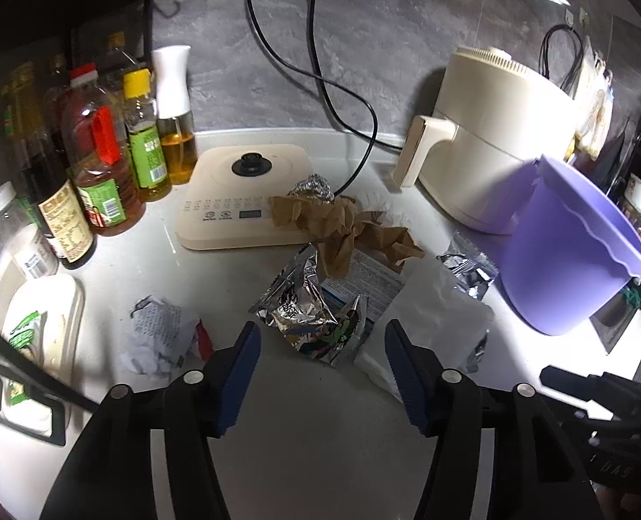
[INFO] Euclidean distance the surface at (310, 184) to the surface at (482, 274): 7.6 in.
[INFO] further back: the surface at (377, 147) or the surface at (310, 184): The surface at (377, 147).
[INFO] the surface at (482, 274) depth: 9.0 in.
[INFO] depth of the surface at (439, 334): 7.4 in.
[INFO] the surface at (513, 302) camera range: 10.2 in.
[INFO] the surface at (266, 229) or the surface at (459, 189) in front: The surface at (266, 229).
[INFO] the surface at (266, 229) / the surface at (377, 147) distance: 12.0 in.
